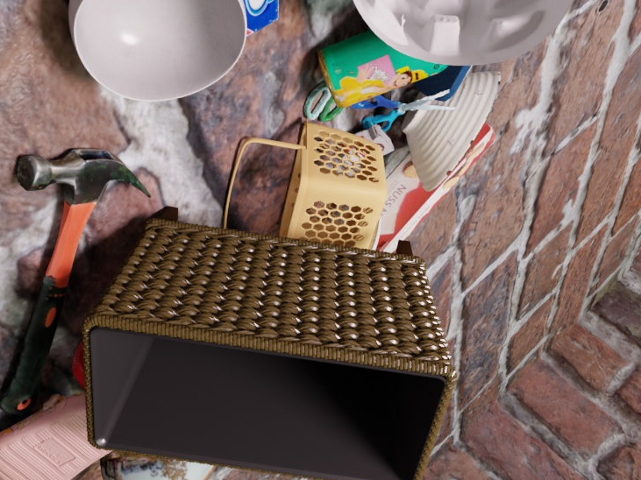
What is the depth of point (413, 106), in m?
0.953
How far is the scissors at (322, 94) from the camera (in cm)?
90.5
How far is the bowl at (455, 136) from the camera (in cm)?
103.5
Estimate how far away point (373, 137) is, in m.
1.000
